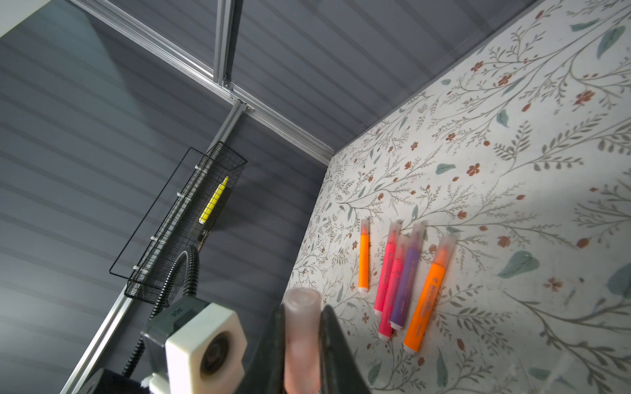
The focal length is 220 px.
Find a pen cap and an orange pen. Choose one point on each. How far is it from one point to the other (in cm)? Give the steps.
Pen cap: at (448, 241), depth: about 26.5 cm
Orange pen: at (364, 242), depth: about 40.5 cm
Gap across the image: about 6.9 cm
Depth gap = 40.5 - 26.5 = 14.0 cm
Distance = sqrt(gap across the image^2 + depth gap^2) = sqrt(6.9^2 + 14.0^2) = 15.6 cm
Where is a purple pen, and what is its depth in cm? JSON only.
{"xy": [404, 293], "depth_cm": 28.6}
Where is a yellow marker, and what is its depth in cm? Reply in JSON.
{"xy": [222, 186], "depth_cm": 54.6}
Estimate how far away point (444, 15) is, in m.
0.40
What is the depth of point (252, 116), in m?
0.79
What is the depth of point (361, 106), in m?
0.64
